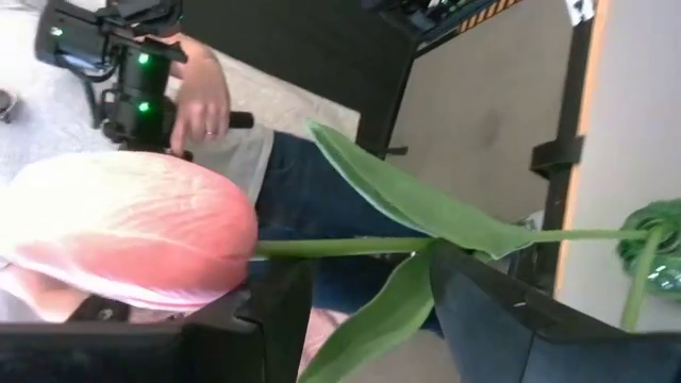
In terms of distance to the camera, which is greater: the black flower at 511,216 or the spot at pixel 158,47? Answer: I can't tell, because I don't see any black flower.
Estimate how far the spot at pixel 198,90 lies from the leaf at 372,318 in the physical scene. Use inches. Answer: Approximately 18.3 inches.
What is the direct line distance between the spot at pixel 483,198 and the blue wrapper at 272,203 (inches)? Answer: I don't see any blue wrapper in this image.
